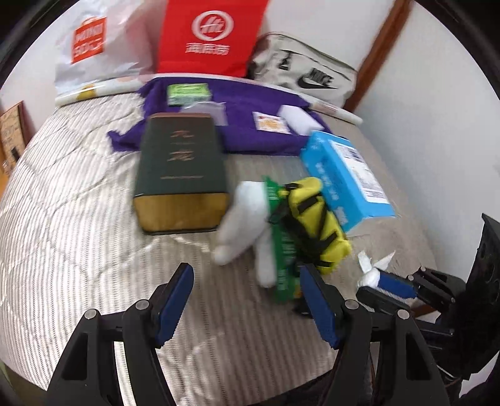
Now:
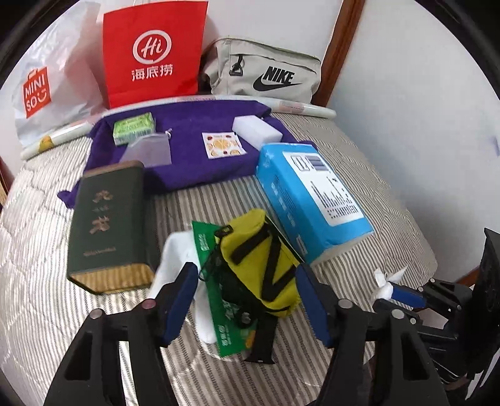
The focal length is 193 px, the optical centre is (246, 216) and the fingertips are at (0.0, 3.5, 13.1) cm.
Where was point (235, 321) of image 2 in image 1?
[290, 268]
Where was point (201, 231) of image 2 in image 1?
[269, 185]
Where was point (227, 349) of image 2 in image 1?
[282, 295]
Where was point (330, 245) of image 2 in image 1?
[367, 216]
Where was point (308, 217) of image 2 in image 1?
[351, 192]
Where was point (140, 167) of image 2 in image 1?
[213, 120]
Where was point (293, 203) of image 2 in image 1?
[338, 180]
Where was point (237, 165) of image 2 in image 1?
[287, 143]
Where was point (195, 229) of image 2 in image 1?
[266, 180]
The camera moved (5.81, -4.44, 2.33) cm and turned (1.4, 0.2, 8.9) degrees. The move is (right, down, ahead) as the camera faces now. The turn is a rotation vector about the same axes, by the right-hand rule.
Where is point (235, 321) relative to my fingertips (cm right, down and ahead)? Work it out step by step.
Match in image 1: (290, 268)
Lens distortion: too large to triangulate
Estimated depth ~ 14.7 cm
Right of the camera ~ -1.0 cm
Down from the camera ~ 8.9 cm
From the fingertips = (right, down, depth) - fingertips = (-1.0, 8.9, 14.7) - (0.0, 3.5, 13.1) = (-1.0, 5.4, 1.6) cm
If I closed now, would that point be between the fingertips? no
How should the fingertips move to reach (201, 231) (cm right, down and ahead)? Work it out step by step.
Match in image 1: (269, 185)
Lens distortion: small
Corrected for the turn = (269, 185) rotated by (-1.4, -0.2, -8.9) degrees = (264, 187)
Parallax in x = 264 - 201 = 63 px
Pixels from centre = 264 - 246 = 18 px
Depth = (focal length * move right - pixels from centre * move ahead) / parallax = (193 * 5.81 - 18 * 2.33) / 63 = (1121.33 - 41.94) / 63 = 1079.39 / 63 = 17.1 cm
Right of the camera = (x - centre x) * depth / focal length = (201 - 246) * 17.1 / 193 = -4.0 cm
Down from the camera = (y - centre y) * depth / focal length = (231 - 216) * 17.1 / 193 = 1.3 cm
From the fingertips = (right, down, depth) - fingertips = (-4.0, 1.3, 17.1) - (0.0, 3.5, 13.1) = (-4.0, -2.2, 4.0) cm
If I closed now, would that point be between the fingertips? no
